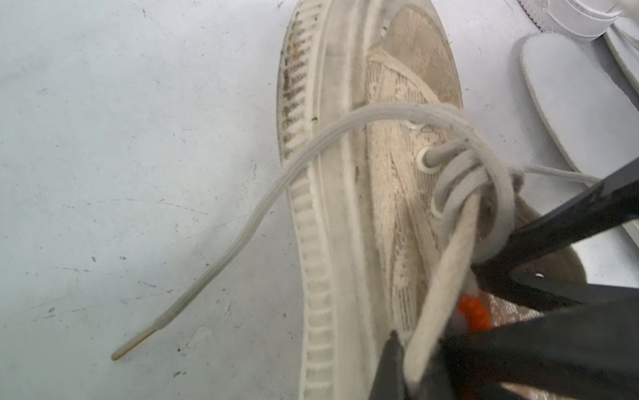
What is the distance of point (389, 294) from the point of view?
99 millimetres

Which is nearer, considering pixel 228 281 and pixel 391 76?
pixel 391 76

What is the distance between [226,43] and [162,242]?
107 millimetres

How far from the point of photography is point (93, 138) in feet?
0.627

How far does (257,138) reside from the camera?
0.199 meters

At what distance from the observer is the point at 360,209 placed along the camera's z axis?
0.108 metres

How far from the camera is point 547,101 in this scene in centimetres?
22.6

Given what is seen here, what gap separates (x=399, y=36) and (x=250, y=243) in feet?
0.375

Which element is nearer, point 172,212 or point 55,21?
point 172,212

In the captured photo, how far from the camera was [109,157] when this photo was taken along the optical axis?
189mm

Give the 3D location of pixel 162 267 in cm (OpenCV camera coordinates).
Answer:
(-6.5, 2.6, 17.9)

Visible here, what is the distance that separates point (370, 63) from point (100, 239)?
13.7 cm

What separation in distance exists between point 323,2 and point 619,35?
0.304 m

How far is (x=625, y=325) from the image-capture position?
2.31 inches

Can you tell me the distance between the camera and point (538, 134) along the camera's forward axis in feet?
0.732

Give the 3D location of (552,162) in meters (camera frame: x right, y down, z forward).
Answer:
(0.162, -0.023, 0.217)

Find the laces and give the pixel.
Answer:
(469,177)

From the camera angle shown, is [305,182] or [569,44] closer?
[305,182]
